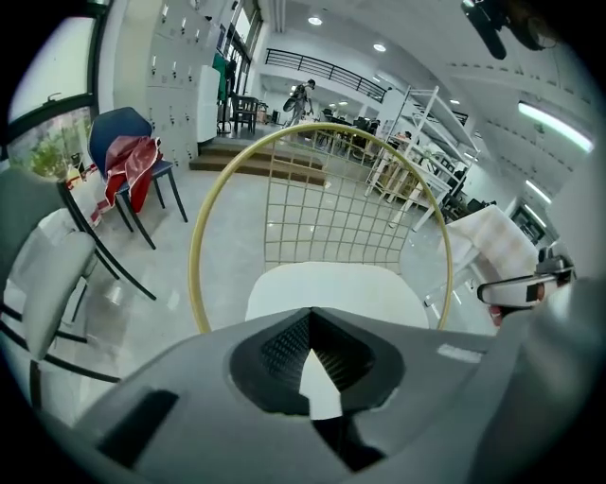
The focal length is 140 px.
Q: Find a cushion and give the pixel. (Use "NOT_FOUND" if it's out of view.)
A: 330,283
Q: If I'm looking through this camera, how far away is point 384,250? Roughly is fine.
A: About 1.2 m
Q: How far back from the lens is point 359,155? Roughly is fine.
A: About 3.0 m
